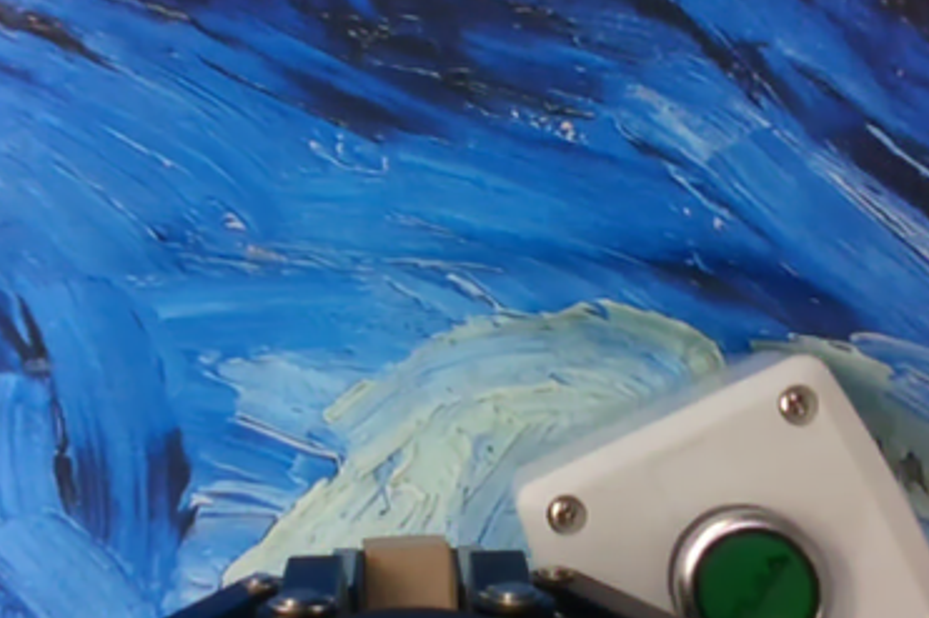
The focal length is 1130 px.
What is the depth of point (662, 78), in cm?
30.1
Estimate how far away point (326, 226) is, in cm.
30.3
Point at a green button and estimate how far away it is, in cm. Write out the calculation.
Pixel: (754, 584)
Edge pixels: (692, 584), (817, 580)
Size in the image = √((817 - 692)² + (584 - 580)²) = 125 px
True size ≈ 2.3 cm
Distance = focal length · true size / size in the image = 1130 · 2.3 / 125 = 20.8 cm
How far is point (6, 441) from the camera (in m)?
0.303
